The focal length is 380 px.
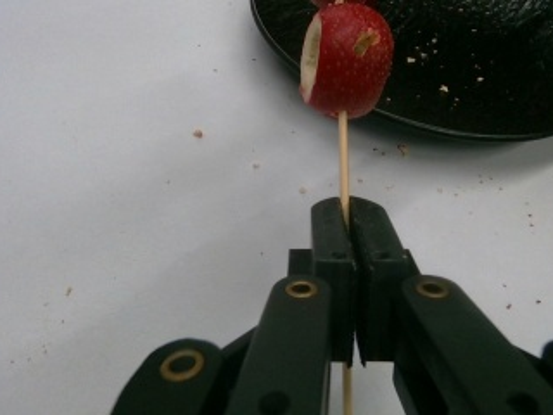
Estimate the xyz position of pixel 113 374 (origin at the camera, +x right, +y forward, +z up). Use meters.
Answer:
(-0.050, 0.119, -0.051)

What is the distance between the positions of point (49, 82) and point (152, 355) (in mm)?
180

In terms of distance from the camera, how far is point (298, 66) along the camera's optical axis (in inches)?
6.78

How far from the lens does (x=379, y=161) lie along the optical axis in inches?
6.83

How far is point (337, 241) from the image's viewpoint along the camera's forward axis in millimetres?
85

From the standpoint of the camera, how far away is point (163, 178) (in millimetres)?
162

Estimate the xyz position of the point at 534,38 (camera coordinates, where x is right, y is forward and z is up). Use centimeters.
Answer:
(16.1, 22.1, 10.6)

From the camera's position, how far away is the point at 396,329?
7.5 centimetres

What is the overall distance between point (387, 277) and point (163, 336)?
83mm

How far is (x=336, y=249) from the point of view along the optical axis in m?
0.081

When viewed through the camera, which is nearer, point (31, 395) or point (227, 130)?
point (31, 395)

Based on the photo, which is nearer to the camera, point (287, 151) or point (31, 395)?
point (31, 395)

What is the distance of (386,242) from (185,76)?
157mm

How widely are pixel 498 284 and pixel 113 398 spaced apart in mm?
141

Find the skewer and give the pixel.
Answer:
(343, 163)

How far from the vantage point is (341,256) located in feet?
0.261

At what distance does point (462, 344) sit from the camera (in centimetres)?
5.4

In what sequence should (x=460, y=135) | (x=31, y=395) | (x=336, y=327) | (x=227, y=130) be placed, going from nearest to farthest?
(x=336, y=327), (x=31, y=395), (x=460, y=135), (x=227, y=130)
